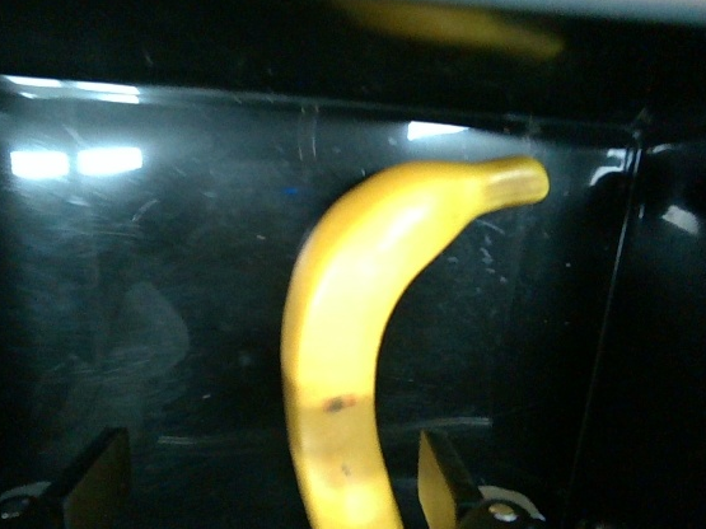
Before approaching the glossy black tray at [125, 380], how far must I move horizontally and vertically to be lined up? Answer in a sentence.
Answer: Before approaching the glossy black tray, the arm must first move 3 in to the left and 0 in up.
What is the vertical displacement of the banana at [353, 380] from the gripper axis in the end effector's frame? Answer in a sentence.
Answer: According to the wrist camera, the banana sits relative to the claw's center line at 1 in up.
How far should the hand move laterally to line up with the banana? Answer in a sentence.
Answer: The arm's lateral step to align the jaws with the banana is 1 in to the right.
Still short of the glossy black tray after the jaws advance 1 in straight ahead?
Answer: yes
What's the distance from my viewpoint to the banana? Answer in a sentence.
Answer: In this image, the depth of the banana is roughly 7 in.
